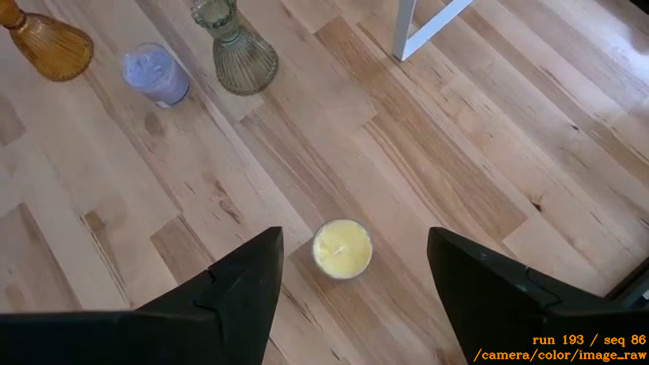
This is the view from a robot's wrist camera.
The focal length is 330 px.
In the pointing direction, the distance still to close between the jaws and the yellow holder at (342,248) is 6 inches.
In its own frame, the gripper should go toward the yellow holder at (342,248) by 0 inches left and 4 inches down.
